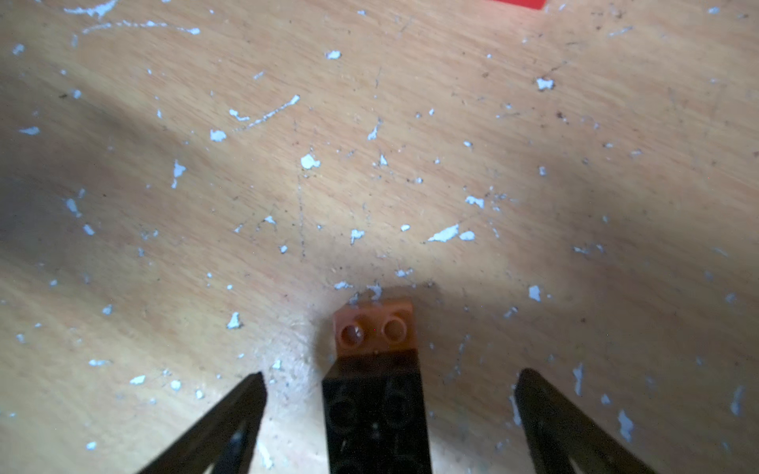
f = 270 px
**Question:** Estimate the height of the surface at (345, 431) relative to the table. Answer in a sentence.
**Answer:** Its height is 3.8 centimeters.

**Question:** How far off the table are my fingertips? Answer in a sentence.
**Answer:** The tips are 2.5 centimeters up.

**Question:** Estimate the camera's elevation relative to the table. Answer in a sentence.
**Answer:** The camera is at 12.4 centimeters.

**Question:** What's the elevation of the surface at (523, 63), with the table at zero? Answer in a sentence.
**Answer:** Its height is 0.0 centimeters.

